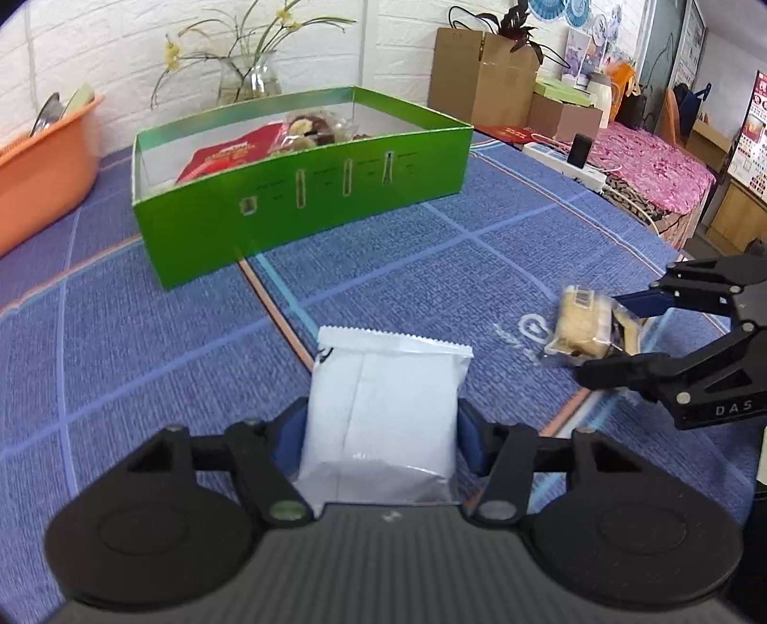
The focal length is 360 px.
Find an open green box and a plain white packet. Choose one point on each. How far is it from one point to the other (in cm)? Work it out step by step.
Open green box: at (297, 207), depth ≈ 23.3 cm
Plain white packet: at (384, 399), depth ≈ 13.6 cm
Offset across the image ≈ 12.6 cm
Depth offset = 23.3 − 13.6 = 9.7 cm
Total distance = √(offset across the image² + depth offset²) = √(12.6² + 9.7²) = 15.9 cm
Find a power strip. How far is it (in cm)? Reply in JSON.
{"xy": [561, 162], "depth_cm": 61.2}
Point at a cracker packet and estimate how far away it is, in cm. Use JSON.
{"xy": [583, 322], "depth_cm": 19.3}
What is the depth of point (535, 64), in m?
0.707
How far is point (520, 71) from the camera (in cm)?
69.9
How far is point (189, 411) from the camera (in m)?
0.153
